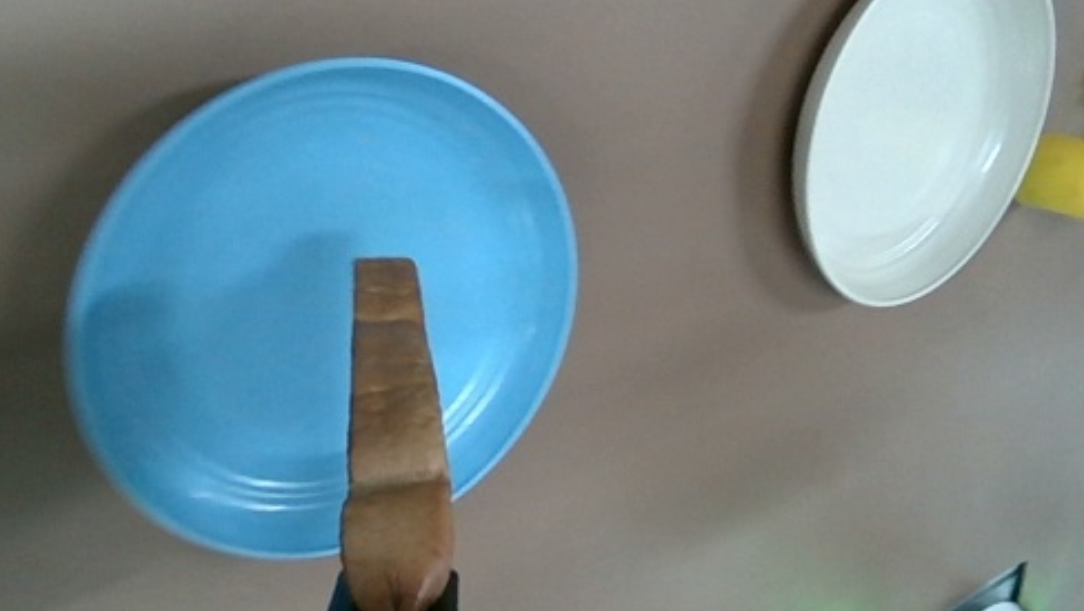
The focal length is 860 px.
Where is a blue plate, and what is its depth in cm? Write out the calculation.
Position in the image: (212, 289)
Endpoints: (75, 415), (562, 192)
Size in the image = sqrt((562 - 75)**2 + (415 - 192)**2) = 536 px
True size ~ 20.0 cm
Depth = focal length * true size / size in the image = 860 * 20.0 / 536 = 32.1 cm
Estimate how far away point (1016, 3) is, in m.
0.472
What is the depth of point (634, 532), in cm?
48.9
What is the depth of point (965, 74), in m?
0.490
